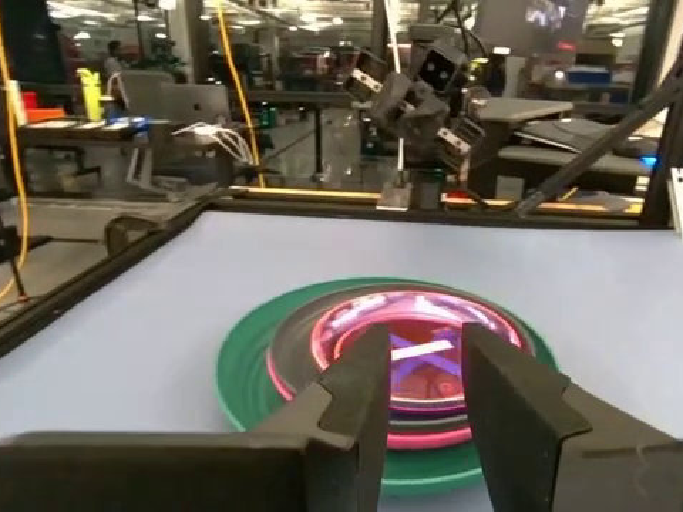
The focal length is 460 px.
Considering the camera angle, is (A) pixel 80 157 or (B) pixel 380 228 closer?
(B) pixel 380 228

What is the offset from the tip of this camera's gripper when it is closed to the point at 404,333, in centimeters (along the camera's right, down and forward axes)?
(3.3, 4.4, 26.8)

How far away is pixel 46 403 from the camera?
0.351 m

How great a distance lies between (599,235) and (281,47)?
11.000 ft

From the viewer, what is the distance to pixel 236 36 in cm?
351.3

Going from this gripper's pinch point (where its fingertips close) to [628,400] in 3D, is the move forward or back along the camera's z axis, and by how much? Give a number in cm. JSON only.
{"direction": "forward", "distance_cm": 22.9}

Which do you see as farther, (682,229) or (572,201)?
(572,201)

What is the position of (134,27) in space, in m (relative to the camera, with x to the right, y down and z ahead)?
(-1.460, -1.622, 3.398)

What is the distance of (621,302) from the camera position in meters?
0.481

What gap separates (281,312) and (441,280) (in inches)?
8.44

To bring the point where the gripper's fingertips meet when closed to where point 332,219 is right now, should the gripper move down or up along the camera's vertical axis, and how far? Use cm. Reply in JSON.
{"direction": "up", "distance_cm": 7.8}

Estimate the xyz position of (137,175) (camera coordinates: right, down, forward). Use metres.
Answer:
(-1.149, -0.455, 2.714)

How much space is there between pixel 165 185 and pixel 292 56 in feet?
4.890

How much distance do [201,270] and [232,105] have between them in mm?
2053

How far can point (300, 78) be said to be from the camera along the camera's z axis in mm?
3588

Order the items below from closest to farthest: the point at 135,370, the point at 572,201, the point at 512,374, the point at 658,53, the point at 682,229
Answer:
the point at 512,374 → the point at 135,370 → the point at 682,229 → the point at 572,201 → the point at 658,53

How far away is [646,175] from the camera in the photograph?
0.912 metres

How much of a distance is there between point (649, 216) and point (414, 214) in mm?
376

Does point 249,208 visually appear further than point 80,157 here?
No

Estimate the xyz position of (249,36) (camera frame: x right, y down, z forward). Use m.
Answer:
(-0.677, -1.644, 3.513)

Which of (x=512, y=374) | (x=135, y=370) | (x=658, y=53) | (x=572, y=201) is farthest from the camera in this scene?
(x=658, y=53)

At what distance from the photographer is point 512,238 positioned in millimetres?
667

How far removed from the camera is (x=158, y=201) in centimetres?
342.1

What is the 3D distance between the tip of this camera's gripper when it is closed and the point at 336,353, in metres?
0.249

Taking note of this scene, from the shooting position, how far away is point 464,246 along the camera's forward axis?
0.637 m

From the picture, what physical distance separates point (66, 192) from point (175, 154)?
1.767 meters

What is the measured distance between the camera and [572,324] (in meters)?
0.440
